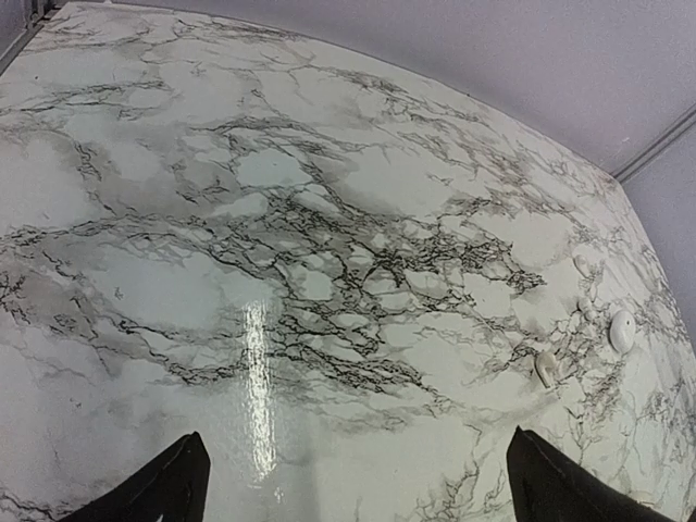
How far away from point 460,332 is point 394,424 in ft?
0.306

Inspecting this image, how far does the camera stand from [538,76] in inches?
19.98

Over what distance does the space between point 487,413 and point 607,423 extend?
0.185 metres

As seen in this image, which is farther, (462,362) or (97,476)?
(462,362)

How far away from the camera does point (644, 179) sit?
0.710 m

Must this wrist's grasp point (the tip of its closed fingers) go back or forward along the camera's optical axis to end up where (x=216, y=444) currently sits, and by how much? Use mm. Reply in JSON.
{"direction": "forward", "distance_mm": 70}

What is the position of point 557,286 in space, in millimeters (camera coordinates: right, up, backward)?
(221, -20, -359)

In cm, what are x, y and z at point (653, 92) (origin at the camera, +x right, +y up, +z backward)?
(61.9, 36.3, -52.7)

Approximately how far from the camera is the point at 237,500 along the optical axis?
0.501 ft

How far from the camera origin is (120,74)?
245 millimetres

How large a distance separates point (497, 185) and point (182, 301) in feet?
1.165

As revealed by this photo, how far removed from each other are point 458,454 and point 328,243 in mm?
170

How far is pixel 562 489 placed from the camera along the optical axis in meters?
0.066

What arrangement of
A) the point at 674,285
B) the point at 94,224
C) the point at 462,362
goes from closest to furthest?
the point at 94,224 < the point at 462,362 < the point at 674,285

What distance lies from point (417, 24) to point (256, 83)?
10.39 inches

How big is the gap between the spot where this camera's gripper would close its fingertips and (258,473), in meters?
0.102

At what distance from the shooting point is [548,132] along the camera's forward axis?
2.043 feet

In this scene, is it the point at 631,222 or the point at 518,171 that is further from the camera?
the point at 631,222

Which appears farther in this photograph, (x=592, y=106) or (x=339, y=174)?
(x=592, y=106)

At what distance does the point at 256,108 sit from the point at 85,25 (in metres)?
0.231

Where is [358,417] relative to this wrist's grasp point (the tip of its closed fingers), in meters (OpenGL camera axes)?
(0.001, -0.034, -0.110)

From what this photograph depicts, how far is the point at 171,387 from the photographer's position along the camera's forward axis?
0.546ft

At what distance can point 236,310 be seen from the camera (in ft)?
0.664

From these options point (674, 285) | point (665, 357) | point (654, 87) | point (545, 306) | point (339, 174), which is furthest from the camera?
point (674, 285)

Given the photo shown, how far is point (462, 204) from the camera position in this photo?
346 mm

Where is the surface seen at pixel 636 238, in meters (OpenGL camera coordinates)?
(0.577, 0.060, -0.598)

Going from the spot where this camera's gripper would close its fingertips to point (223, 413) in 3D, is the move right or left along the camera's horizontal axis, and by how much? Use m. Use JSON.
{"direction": "left", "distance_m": 0.069}
